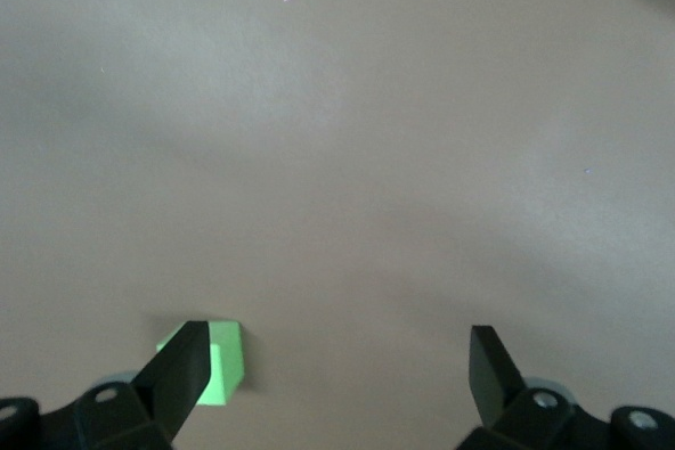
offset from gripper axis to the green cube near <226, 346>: Left: 13 centimetres, down: 13 centimetres.
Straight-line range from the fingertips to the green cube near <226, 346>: 32 centimetres.
